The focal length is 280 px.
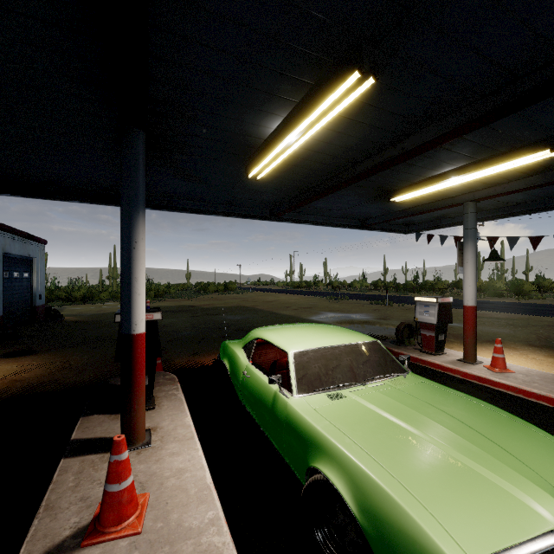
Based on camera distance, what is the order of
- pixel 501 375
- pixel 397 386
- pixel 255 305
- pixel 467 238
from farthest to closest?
1. pixel 255 305
2. pixel 467 238
3. pixel 501 375
4. pixel 397 386

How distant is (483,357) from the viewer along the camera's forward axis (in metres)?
7.10

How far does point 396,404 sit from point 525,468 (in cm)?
97

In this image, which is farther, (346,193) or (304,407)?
(346,193)

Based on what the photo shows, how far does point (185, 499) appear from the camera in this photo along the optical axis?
2.58 m

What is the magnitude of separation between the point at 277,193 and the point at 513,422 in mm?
5802

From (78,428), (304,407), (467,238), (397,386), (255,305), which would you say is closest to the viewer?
(304,407)

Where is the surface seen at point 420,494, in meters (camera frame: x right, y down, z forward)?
(0.89, 1.36, 1.73)

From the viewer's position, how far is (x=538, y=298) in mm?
22891

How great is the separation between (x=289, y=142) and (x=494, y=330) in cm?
1169

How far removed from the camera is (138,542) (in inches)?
85.2

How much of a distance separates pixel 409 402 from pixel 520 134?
4.10m

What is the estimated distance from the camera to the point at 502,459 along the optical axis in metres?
2.01

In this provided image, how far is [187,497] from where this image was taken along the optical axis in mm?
2607

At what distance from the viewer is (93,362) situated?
24.2 ft

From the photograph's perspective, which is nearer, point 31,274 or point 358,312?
point 31,274

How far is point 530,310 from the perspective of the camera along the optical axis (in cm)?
1602

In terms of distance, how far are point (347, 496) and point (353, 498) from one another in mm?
43

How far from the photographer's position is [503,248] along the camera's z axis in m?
49.1

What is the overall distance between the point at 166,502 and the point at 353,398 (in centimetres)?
202

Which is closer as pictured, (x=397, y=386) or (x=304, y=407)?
(x=304, y=407)

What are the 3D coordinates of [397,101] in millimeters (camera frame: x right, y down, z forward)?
(1400, -2032, 3211)

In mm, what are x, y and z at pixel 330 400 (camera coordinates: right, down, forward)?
(551, 1276, 2865)
